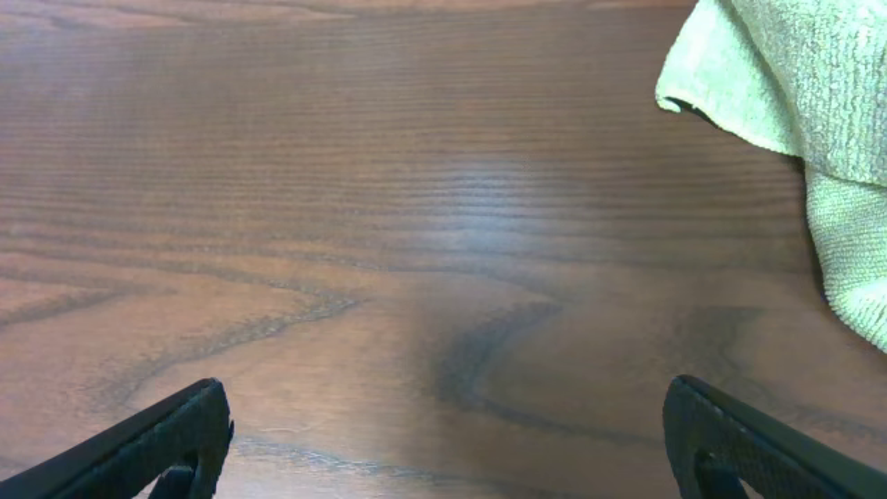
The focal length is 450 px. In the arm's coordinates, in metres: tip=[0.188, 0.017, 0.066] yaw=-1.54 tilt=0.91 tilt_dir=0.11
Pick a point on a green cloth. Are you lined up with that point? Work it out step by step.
Green cloth: at (778, 61)
Going straight down, the gripper lands at: (459, 440)
Gap right in the picture ~ 0.135 m
Gap up in the picture ~ 0.141 m
Picture right, in the arm's axes = (cos(yaw), sin(yaw)) = (cos(-1.54), sin(-1.54)) = (0.031, -1.000)
Picture up, in the arm's axes = (-sin(yaw), cos(yaw)) = (1.000, 0.031)
Move = gap right * picture right + gap up * picture up = 0.135 * (0.031, -1.000) + 0.141 * (1.000, 0.031) = (0.145, -0.131) m
New position = tip + move = (0.188, 0.017) + (0.145, -0.131) = (0.333, -0.114) m
Distance to move = sqrt(0.145**2 + (-0.131)**2) = 0.195 m
Lined up (within 0.02 m)? 0.195 >= 0.02, so no
